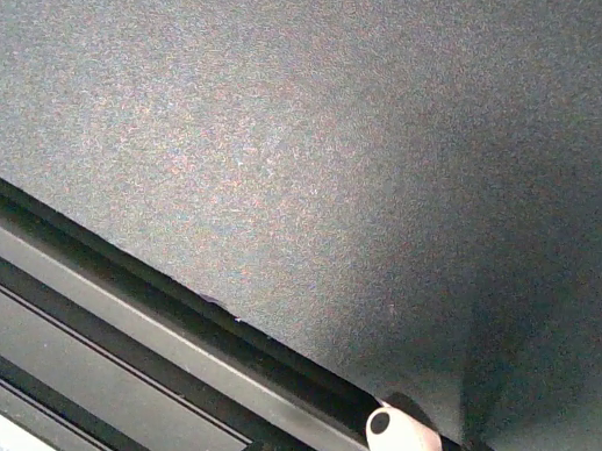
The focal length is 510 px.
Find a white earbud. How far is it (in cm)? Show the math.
Position in the image: (403, 442)
Opposite edges: (366, 434), (437, 434)
Apparent size = 437 - 366 = 71 px
Physical size: about 1.6 cm
Distance = focal length * physical size / apparent size = 510 * 1.6 / 71 = 11.5 cm
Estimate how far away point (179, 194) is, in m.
0.114
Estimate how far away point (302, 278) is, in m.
0.112
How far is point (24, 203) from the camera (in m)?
0.128
